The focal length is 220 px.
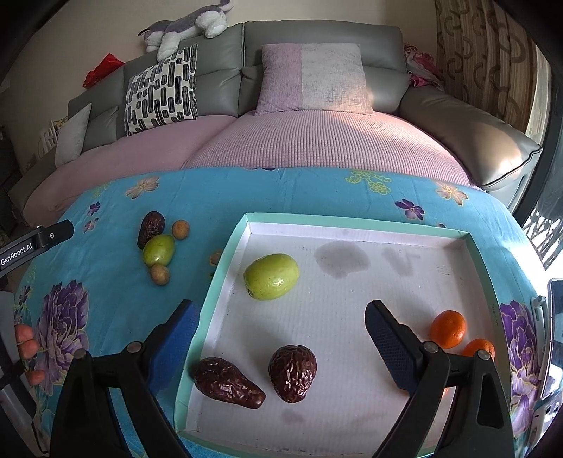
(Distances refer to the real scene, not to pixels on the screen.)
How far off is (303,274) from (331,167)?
0.899 feet

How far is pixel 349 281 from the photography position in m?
0.21

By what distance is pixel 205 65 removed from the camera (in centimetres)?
72.3

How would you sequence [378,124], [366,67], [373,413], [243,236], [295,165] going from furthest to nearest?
1. [366,67]
2. [378,124]
3. [295,165]
4. [243,236]
5. [373,413]

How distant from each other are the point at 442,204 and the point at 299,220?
0.26 metres

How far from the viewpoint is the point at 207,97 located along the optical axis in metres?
0.76

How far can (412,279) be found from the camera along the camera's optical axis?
200 mm

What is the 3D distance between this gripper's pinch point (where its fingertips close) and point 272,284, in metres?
0.05

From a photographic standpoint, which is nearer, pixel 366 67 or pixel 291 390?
pixel 291 390

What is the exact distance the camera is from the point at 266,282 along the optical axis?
0.579ft

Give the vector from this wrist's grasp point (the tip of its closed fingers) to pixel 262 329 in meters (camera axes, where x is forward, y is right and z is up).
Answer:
(0.052, -0.017, -0.041)

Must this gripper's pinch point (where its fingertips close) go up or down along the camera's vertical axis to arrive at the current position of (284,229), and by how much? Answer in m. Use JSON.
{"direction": "up", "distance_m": 0.051}

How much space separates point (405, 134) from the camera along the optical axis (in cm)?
46.3

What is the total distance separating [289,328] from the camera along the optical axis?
0.590 ft

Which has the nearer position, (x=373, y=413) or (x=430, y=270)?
(x=373, y=413)

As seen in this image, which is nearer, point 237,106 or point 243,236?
point 243,236

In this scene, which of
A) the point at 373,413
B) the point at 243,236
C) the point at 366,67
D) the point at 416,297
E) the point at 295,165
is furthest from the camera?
the point at 366,67

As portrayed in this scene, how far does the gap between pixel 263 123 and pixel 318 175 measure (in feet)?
1.11

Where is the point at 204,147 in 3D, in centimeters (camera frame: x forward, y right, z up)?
(51.5, -20.5, 25.6)

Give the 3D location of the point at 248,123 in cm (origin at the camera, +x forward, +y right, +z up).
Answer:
(57.5, -9.5, 35.6)

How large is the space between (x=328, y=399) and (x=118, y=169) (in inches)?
28.70

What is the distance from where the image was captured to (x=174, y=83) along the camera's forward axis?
2.098 ft

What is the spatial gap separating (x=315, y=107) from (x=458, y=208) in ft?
1.80

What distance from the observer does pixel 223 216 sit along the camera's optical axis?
0.29 metres

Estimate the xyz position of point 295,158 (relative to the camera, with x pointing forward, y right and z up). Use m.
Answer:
(0.418, 0.031, 0.173)

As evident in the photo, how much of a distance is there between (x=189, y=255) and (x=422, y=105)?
903 mm

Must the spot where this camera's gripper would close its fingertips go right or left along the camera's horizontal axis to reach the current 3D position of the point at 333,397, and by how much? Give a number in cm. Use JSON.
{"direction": "right", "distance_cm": 4.1}
